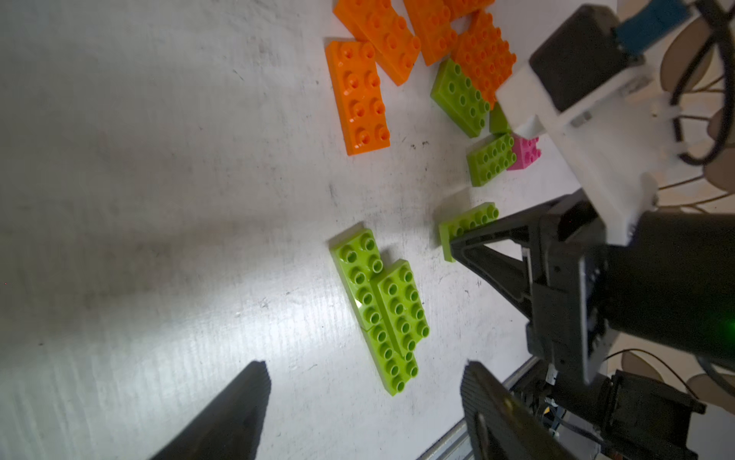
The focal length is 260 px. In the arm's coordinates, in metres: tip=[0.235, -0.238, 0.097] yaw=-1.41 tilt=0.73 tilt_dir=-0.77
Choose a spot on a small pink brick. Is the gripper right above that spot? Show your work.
Small pink brick: pixel (525, 153)
Going straight down, the gripper lands at: (289, 308)
Offset right in the picture ≈ 0.241 m
Offset up in the picture ≈ 0.113 m
Picture right, in the arm's axes = (cos(yaw), sin(yaw)) = (cos(-1.41), sin(-1.41)) = (0.160, -0.987)
Picture up, in the arm's axes = (-sin(yaw), cos(yaw)) = (0.987, 0.160)
Move = offset right · picture right + offset up · picture up = 0.241 · (0.160, -0.987) + 0.113 · (0.987, 0.160) = (0.150, -0.220) m
Target = tip + move = (0.235, -0.238) + (0.150, -0.220) = (0.385, -0.458) m
Length of the move = √(0.150² + (-0.220)²) = 0.266 m
Lined up (within 0.02 m)? 0.266 ≥ 0.02, so no
